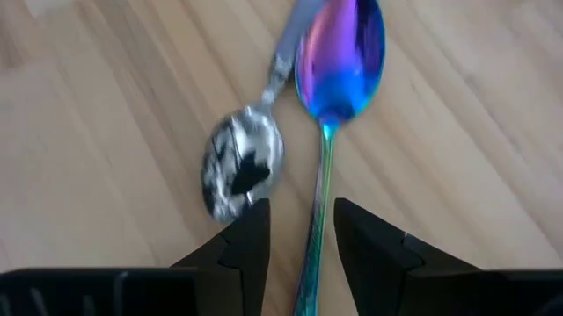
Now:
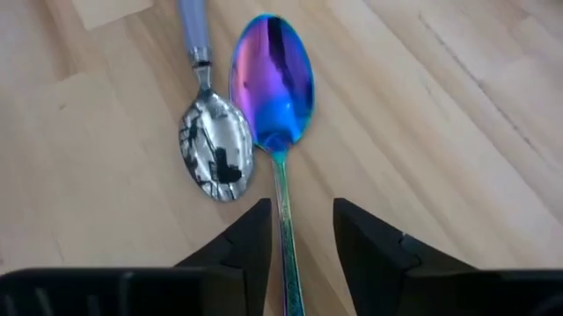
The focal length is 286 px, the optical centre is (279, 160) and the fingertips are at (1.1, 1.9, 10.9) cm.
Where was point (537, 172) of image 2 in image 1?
[518, 174]
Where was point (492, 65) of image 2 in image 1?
[482, 57]
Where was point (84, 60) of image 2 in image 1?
[30, 51]
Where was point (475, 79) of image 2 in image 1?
[462, 72]
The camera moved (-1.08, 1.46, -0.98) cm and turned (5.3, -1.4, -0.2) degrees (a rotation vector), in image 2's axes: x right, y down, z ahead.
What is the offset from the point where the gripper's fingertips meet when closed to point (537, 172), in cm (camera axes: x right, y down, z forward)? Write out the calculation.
In image 1: (518, 174)
Lens distortion: small
Corrected for the turn = (518, 174) rotated by (-5.3, 1.4, 0.2) degrees = (532, 202)
Parallax in y = 202 - 172 = 30 px
Pixels from centre = 202 - 160 = 42 px
Depth = (focal length × move down - pixels from centre × move ahead) / parallax = (286 × 1.46 - 42 × (-0.98)) / 30 = (417.56 - (-41.16)) / 30 = 458.72 / 30 = 15.3 cm
Right of the camera = (x - centre x) × depth / focal length = (537 - 279) × 15.3 / 286 = 13.8 cm
Down from the camera = (y - centre y) × depth / focal length = (172 - 160) × 15.3 / 286 = 0.6 cm
From the fingertips = (right, down, depth) - fingertips = (13.8, 0.6, 15.3) - (1.1, 1.9, 10.9) = (12.7, -1.3, 4.4) cm
Between the fingers? no
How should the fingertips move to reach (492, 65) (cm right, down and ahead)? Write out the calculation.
In image 1: (482, 57)
Lens distortion: small
Corrected for the turn = (482, 57) rotated by (-5.3, 1.4, 0.2) degrees = (487, 85)
Parallax in y = 85 - 65 = 20 px
Pixels from centre = 85 - 160 = -75 px
Depth = (focal length × move down - pixels from centre × move ahead) / parallax = (286 × 1.46 - (-75) × (-0.98)) / 20 = (417.56 - 73.5) / 20 = 344.06 / 20 = 17.2 cm
Right of the camera = (x - centre x) × depth / focal length = (492 - 279) × 17.2 / 286 = 12.8 cm
Down from the camera = (y - centre y) × depth / focal length = (65 - 160) × 17.2 / 286 = -5.7 cm
From the fingertips = (right, down, depth) - fingertips = (12.8, -5.7, 17.2) - (1.1, 1.9, 10.9) = (11.7, -7.6, 6.3) cm
Between the fingers? no
